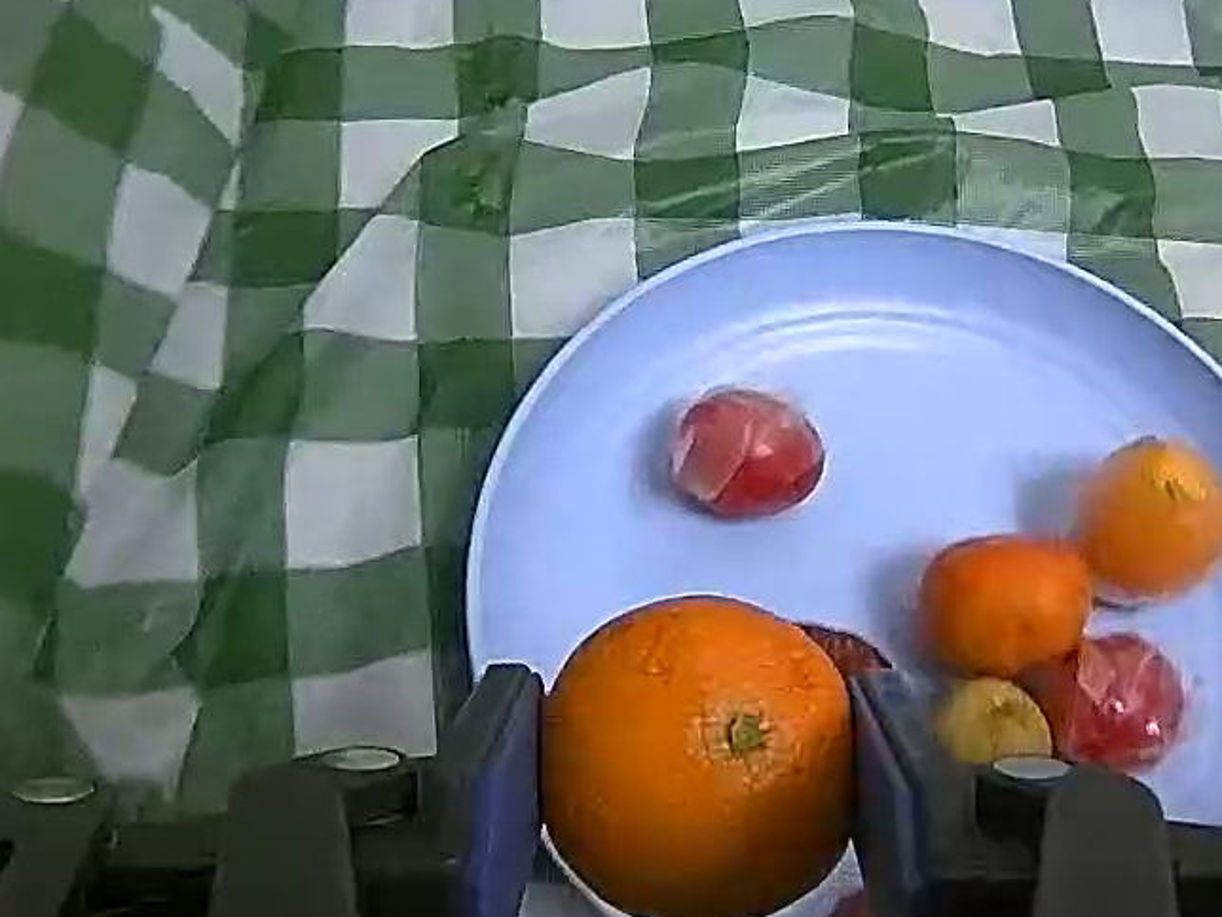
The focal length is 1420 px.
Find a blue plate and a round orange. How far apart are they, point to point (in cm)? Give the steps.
Blue plate: pixel (959, 371), depth ≈ 34.9 cm
Round orange: pixel (1160, 526), depth ≈ 30.3 cm
Gap across the image ≈ 5.2 cm
Depth gap = 34.9 - 30.3 = 4.6 cm
Total distance = √(gap across the image² + depth gap²) = √(5.2² + 4.6²) = 6.9 cm
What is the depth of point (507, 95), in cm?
39.7
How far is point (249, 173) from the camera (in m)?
0.373
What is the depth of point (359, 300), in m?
0.345
